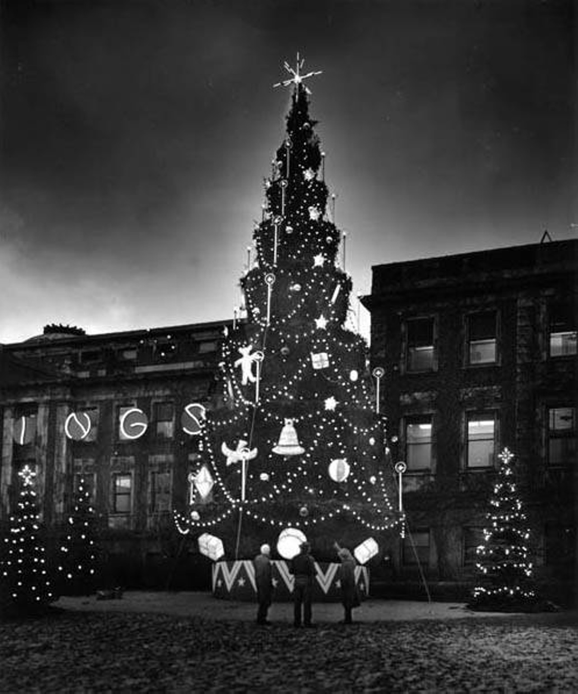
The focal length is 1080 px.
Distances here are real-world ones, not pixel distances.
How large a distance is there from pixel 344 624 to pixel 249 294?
13143 millimetres

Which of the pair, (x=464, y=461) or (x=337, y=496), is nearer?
(x=337, y=496)

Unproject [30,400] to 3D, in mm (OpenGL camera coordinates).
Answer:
(-12758, -2636, -53219)

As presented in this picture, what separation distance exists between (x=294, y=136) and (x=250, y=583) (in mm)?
13818

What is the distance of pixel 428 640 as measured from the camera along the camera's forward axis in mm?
19000

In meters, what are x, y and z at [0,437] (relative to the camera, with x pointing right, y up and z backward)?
(-14.31, -4.49, -53.53)

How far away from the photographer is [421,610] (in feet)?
93.2

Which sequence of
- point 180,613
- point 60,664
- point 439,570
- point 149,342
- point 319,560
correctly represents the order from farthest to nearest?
point 149,342 > point 439,570 > point 319,560 > point 180,613 > point 60,664

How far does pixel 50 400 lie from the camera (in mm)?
52625

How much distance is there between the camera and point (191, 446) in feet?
158

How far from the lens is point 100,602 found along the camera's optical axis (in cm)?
3078

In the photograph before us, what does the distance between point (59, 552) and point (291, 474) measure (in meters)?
7.21

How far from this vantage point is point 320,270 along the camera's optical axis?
107 ft

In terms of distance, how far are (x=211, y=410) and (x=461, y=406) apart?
32.2 ft

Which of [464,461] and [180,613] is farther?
[464,461]

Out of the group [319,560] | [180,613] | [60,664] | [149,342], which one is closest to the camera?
[60,664]

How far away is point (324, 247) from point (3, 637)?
55.6ft

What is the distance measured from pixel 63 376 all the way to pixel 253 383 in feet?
79.1

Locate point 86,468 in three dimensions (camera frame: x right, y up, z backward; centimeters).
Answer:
(-954, -571, -5091)

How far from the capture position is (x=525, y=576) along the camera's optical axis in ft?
93.1

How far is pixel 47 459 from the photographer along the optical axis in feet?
169

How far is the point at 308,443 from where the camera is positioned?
2992 cm
